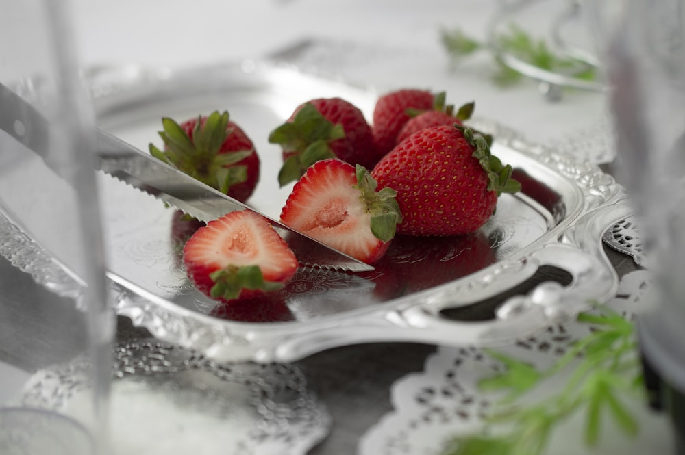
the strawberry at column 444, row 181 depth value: 39.1 cm
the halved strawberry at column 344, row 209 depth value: 38.9 cm
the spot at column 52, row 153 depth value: 31.8 cm
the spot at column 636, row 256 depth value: 39.2 cm
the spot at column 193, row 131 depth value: 42.3 cm
